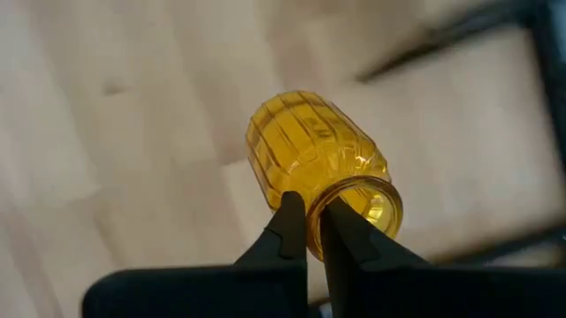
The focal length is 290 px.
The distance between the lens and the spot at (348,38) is thirteen inches.
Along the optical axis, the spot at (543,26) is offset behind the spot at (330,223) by ten inches.
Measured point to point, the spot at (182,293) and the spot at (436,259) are fifteen inches apart.
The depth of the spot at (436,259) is fourteen inches.
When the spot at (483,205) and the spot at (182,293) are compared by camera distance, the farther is the spot at (483,205).
